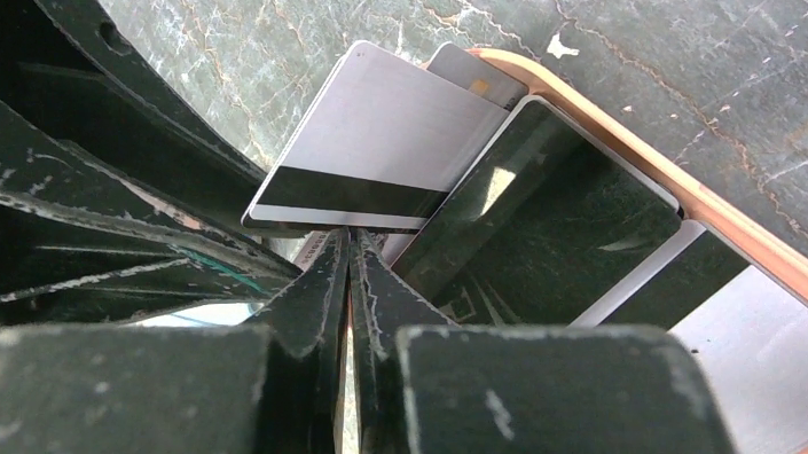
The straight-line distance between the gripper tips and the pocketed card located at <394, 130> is 3.5 cm.
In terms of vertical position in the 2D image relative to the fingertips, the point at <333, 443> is further down.
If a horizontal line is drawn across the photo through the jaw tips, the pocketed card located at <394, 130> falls above it.
